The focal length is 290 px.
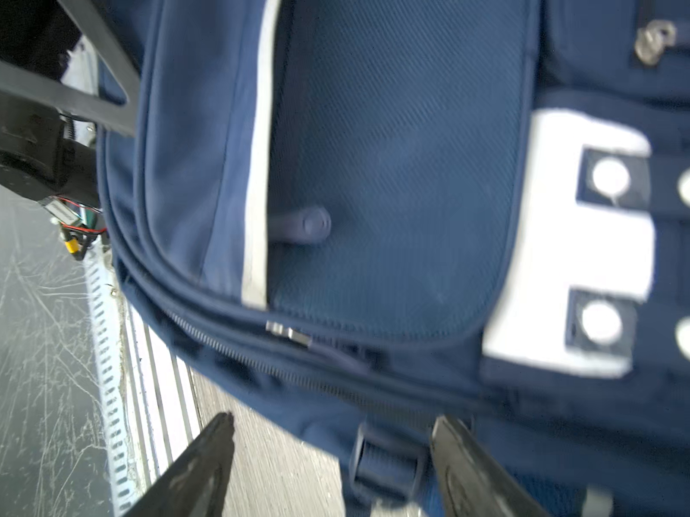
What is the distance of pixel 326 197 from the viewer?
0.392ft

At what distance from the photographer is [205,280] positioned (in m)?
0.114

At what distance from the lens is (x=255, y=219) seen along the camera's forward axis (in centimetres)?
10.8

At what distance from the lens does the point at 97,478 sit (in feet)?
1.031

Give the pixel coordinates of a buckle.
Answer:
[387,461]

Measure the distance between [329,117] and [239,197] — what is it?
0.049m

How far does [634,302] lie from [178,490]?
0.161 meters

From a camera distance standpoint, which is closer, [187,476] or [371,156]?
[187,476]

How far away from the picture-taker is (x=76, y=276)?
387 millimetres

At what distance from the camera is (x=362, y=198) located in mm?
119

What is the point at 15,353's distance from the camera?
0.404m

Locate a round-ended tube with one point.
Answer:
(306, 224)

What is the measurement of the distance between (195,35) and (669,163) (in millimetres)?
194

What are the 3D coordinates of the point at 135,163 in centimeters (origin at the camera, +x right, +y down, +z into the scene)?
(-8.3, -3.5, 11.4)

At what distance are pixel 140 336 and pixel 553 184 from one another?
40.2 centimetres

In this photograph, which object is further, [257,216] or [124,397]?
[124,397]

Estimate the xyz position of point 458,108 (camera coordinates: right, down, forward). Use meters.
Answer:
(0.047, -0.058, 0.122)

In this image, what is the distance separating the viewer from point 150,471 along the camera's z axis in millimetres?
293

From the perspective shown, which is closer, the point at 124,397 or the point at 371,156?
the point at 371,156
